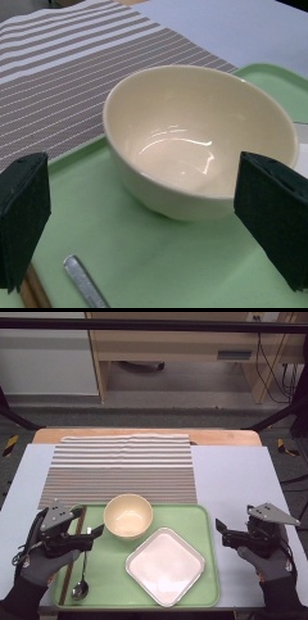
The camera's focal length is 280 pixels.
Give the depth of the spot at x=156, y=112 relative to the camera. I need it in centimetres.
roughly 23.2 cm
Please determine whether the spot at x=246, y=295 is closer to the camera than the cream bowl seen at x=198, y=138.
yes
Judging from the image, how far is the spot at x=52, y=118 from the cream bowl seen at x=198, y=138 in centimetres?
roughly 13.7 cm
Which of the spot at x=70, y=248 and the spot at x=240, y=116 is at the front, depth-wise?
the spot at x=70, y=248
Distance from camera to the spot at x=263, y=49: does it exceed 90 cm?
no
